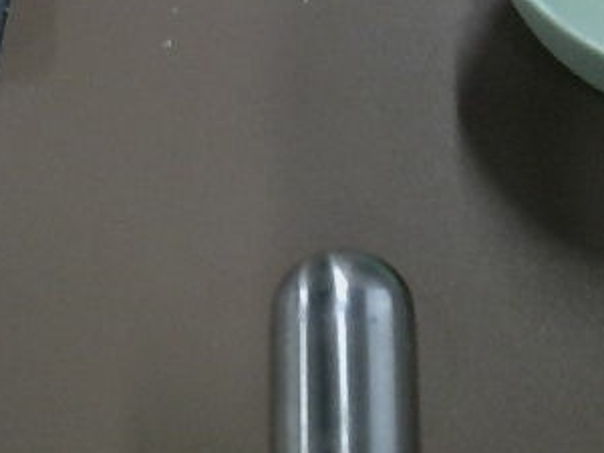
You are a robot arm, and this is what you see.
Taking depth into account, pixel column 407, row 361 and pixel column 538, row 333 are 0.14 m apart.
Between pixel column 367, row 268 and pixel column 514, row 393, the distance is 0.14 m.
The straight-line distance between pixel column 486, row 389 and pixel column 246, row 198 is 0.09 m.
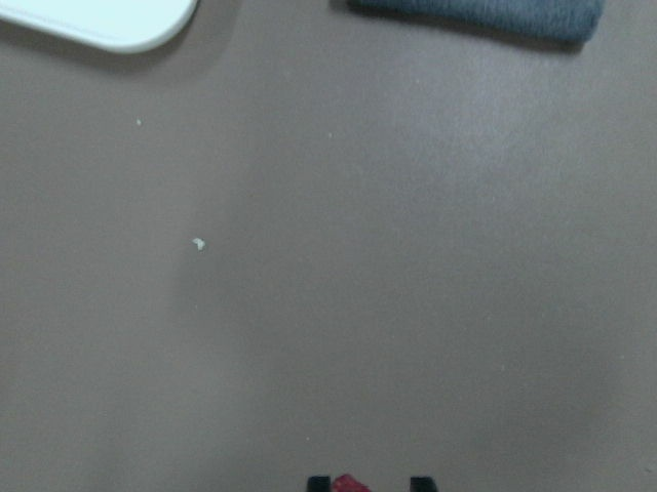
Taking depth into account, pixel column 400, row 360 and pixel column 290, row 351 are 0.05 m apart.
Between pixel column 86, row 217 and pixel column 573, row 104, the distance is 0.24 m.
The straight-line distance between pixel column 636, row 240 and pixel column 383, row 173 is 0.12 m.
